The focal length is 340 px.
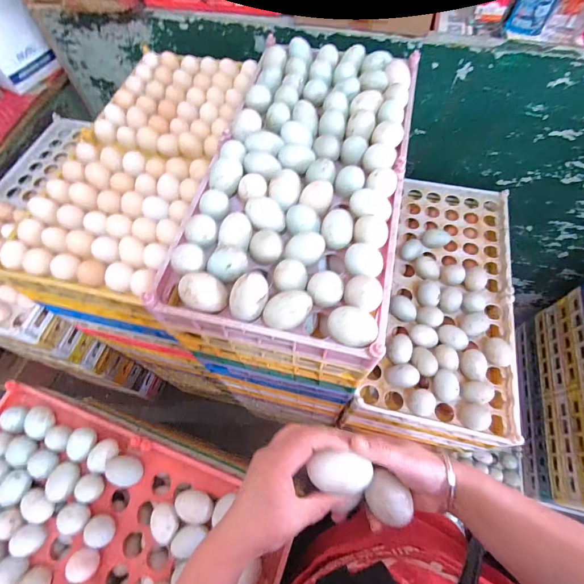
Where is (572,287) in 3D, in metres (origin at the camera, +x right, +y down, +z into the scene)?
(0.846, -0.015, 1.014)

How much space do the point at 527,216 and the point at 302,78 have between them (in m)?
0.702

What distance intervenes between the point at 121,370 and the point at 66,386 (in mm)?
487

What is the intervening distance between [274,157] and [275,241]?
0.159 meters

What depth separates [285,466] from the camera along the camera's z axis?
298 millimetres

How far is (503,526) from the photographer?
31.1cm

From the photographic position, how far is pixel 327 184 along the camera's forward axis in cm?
47.1

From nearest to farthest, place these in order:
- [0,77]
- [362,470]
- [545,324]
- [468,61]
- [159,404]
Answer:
1. [362,470]
2. [468,61]
3. [0,77]
4. [545,324]
5. [159,404]

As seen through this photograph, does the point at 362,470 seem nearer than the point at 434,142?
Yes

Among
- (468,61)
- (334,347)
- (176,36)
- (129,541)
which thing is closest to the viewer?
(334,347)

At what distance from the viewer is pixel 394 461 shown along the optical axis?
319 millimetres

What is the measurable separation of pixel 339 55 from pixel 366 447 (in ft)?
2.133

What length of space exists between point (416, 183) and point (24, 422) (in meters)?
0.997

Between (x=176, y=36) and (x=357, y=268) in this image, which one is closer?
(x=357, y=268)

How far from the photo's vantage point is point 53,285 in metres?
0.496

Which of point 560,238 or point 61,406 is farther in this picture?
point 560,238

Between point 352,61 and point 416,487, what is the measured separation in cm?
66.4

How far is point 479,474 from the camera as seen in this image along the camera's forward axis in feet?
1.076

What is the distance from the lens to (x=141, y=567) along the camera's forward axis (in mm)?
535

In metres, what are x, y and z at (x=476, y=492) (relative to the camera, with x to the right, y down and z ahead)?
(0.178, 0.194, 0.324)

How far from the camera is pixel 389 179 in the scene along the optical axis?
0.481 metres

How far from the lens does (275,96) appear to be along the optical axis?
565mm

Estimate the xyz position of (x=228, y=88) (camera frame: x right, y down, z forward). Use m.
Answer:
(-0.125, -0.402, 0.666)
